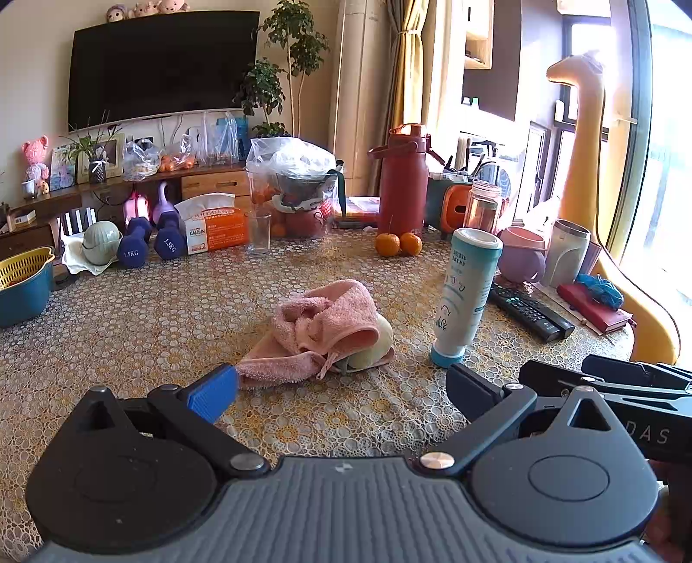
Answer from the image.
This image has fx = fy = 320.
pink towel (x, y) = <322, 329>
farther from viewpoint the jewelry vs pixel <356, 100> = Not in frame
